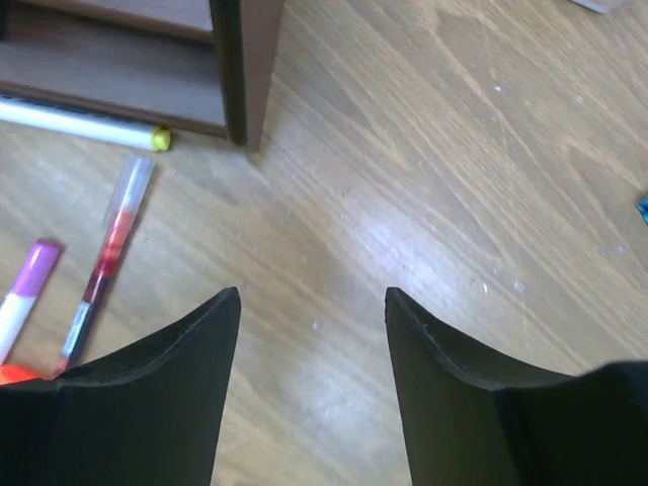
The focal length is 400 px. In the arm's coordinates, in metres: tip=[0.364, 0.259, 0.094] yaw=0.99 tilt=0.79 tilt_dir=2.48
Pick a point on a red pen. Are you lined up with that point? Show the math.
Red pen: at (134, 179)
Spot straight below the gripper: (305, 268)
Gap right in the image ≈ -0.088 m
Gap up in the image ≈ 0.051 m
Image right, in the arm's axes = (cos(yaw), sin(yaw)) = (cos(0.99), sin(0.99)) = (0.549, 0.836)
Image up, in the arm's axes = (-sin(yaw), cos(yaw)) = (-0.836, 0.549)
Move = gap right × image right + gap up × image up = -0.088 × (0.549, 0.836) + 0.051 × (-0.836, 0.549) = (-0.091, -0.046) m
Goal = tip + move = (0.364, 0.259) + (-0.091, -0.046) = (0.273, 0.213) m
Length of the move = √((-0.091)² + (-0.046)²) = 0.102 m
Lined up (within 0.02 m)? 0.102 ≥ 0.02, so no
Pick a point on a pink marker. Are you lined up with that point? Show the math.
Pink marker: at (16, 306)
Spot straight below the gripper: (305, 268)
Gap right in the image ≈ -0.153 m
Gap up in the image ≈ -0.016 m
Image right, in the arm's axes = (cos(yaw), sin(yaw)) = (cos(0.99), sin(0.99)) = (0.549, 0.836)
Image up, in the arm's axes = (-sin(yaw), cos(yaw)) = (-0.836, 0.549)
Move = gap right × image right + gap up × image up = -0.153 × (0.549, 0.836) + (-0.016) × (-0.836, 0.549) = (-0.071, -0.137) m
Goal = tip + move = (0.364, 0.259) + (-0.071, -0.137) = (0.293, 0.122) m
Length of the move = √((-0.071)² + (-0.137)²) = 0.154 m
Lined up (within 0.02 m)? 0.154 ≥ 0.02, so no
